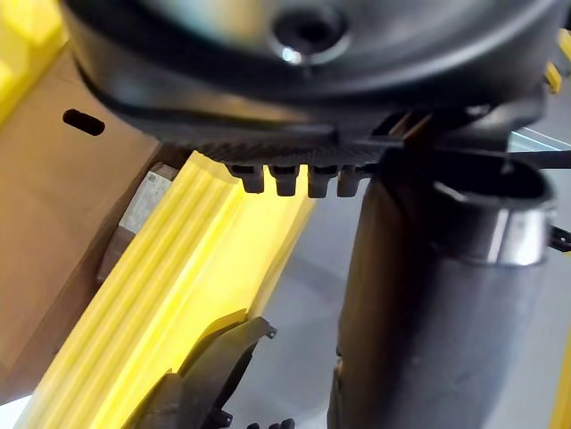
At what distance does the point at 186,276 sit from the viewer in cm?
18.0

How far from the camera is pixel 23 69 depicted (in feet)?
1.549

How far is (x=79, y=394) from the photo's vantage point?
0.531 ft

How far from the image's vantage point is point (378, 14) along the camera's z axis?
0.040 m

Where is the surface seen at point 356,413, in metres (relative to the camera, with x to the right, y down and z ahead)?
(0.016, 0.049, 0.073)

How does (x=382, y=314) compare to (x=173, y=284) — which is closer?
(x=382, y=314)

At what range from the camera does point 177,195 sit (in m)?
0.191

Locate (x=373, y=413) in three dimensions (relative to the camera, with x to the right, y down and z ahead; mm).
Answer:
(17, 42, 62)

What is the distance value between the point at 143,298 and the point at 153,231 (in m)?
0.045

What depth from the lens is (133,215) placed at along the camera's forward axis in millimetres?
441

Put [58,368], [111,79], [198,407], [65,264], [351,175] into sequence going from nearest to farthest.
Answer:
[111,79] < [351,175] < [58,368] < [198,407] < [65,264]

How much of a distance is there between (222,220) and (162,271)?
0.051 metres

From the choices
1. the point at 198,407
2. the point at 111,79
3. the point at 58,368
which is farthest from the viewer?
the point at 198,407

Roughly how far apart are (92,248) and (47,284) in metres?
0.081

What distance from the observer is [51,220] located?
416 mm

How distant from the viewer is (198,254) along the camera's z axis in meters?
0.182

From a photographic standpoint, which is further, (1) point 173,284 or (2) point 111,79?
(1) point 173,284

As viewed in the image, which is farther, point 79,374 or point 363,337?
point 79,374

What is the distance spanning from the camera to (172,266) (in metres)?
0.178

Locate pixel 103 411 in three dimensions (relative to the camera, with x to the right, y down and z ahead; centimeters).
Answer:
(-11.7, 10.8, 16.0)

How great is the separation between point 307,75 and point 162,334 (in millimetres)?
195

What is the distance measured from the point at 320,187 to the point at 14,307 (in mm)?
526
